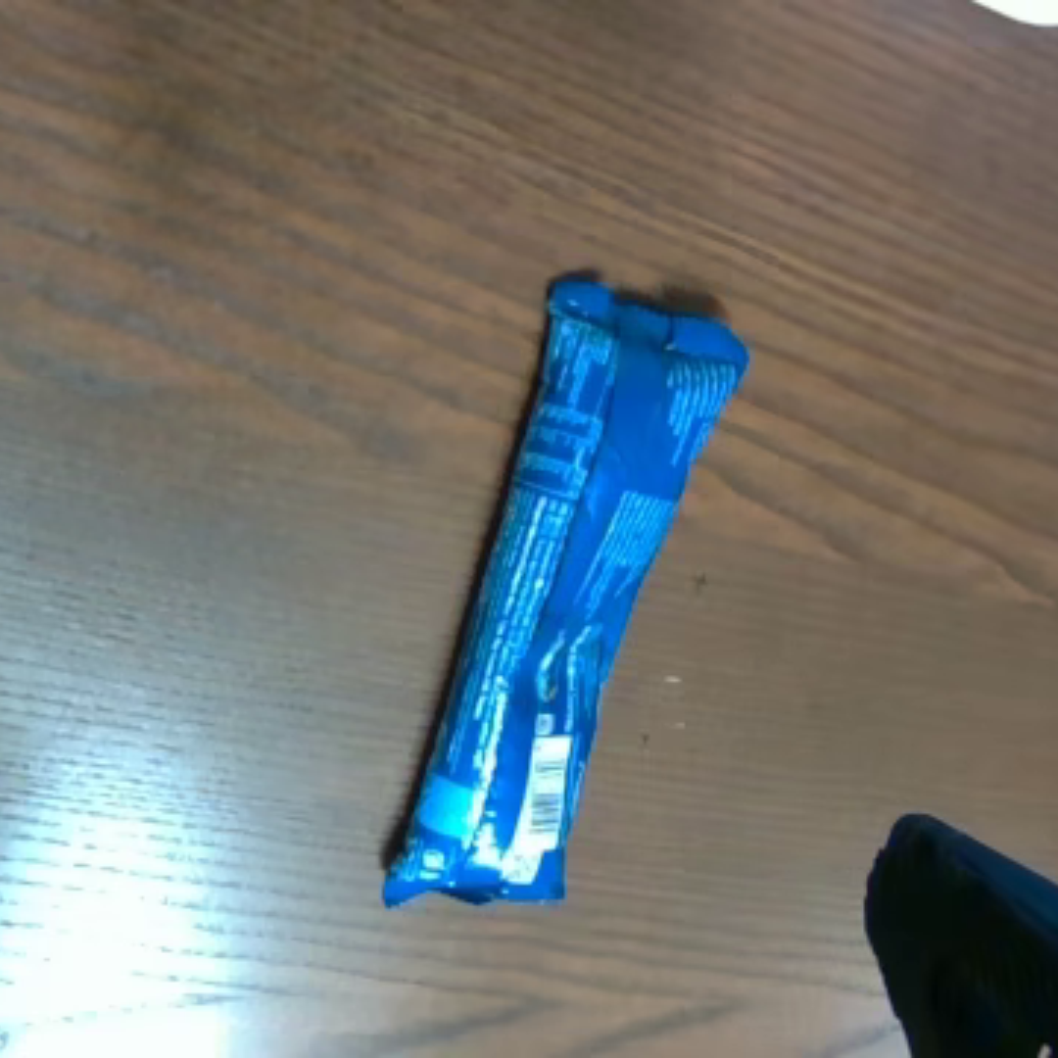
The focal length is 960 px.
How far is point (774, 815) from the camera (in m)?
0.354
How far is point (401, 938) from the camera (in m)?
0.322
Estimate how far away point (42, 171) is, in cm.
24.1
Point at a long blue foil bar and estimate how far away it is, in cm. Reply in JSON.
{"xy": [642, 371], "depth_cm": 26.9}
